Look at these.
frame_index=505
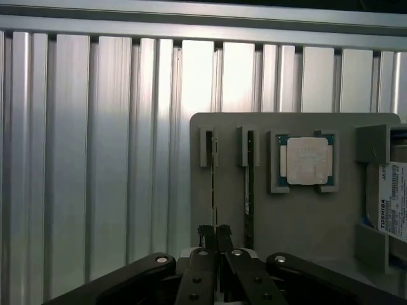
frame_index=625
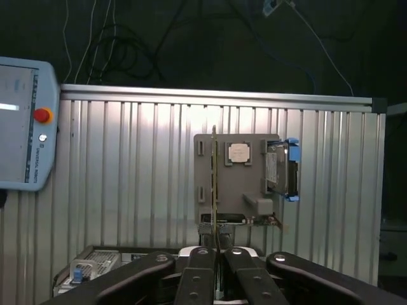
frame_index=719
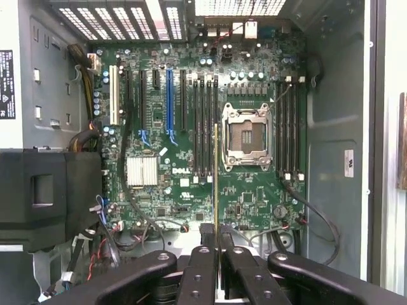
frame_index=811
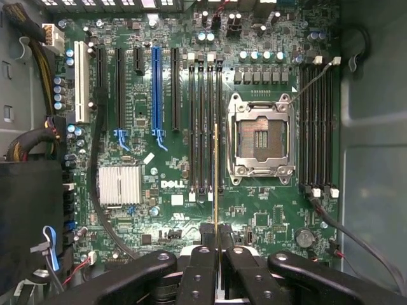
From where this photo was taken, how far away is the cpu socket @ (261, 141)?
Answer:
Measured from the camera, the cpu socket @ (261, 141) is 28.3 cm away.
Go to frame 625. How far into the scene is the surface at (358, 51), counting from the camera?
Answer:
Looking through the camera, the surface at (358, 51) is about 149.2 cm away.
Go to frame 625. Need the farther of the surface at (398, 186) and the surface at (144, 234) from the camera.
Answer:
Comparing how far the surface at (398, 186) and the surface at (144, 234) are from the camera, the farther is the surface at (398, 186).
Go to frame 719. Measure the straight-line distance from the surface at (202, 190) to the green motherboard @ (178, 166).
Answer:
A string stretched from the surface at (202, 190) to the green motherboard @ (178, 166) would measure 5.3 cm.
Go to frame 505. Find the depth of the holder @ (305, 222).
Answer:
By my estimate, the holder @ (305, 222) is 23.8 cm from the camera.
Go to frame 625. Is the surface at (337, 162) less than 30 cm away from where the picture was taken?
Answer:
no
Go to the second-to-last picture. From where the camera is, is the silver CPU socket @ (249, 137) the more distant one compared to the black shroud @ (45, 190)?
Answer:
yes
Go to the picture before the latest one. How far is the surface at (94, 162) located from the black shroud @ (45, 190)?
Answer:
In the real scene, the surface at (94, 162) and the black shroud @ (45, 190) are separated by 9.0 cm, point to point.
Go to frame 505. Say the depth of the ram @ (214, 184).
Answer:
The ram @ (214, 184) sits 22.9 cm from the camera.
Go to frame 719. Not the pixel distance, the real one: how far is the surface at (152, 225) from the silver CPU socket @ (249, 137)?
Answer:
A string stretched from the surface at (152, 225) to the silver CPU socket @ (249, 137) would measure 19.6 cm.
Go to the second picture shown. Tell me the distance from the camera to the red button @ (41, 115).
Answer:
Along the camera's viewing axis, the red button @ (41, 115) is 54.5 cm out.
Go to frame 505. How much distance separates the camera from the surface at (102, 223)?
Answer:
The surface at (102, 223) has a depth from the camera of 24.0 cm.
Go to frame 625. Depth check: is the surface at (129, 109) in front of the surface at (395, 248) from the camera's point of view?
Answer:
yes
